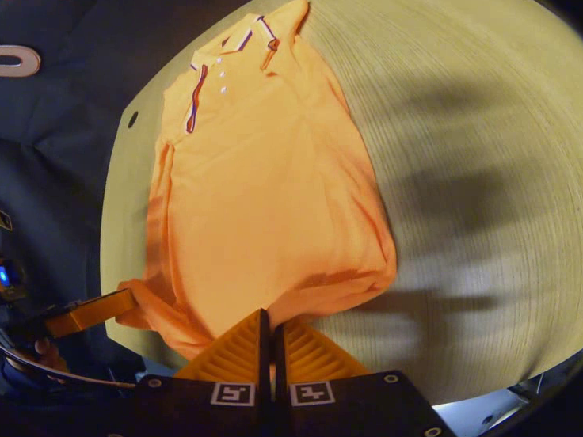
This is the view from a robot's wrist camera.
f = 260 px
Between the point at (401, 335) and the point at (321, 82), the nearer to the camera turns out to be the point at (401, 335).
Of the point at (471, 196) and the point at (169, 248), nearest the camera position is the point at (471, 196).
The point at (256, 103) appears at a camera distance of 0.25 meters.
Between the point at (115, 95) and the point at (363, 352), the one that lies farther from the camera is the point at (115, 95).
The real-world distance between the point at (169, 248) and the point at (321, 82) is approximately 0.27 meters.
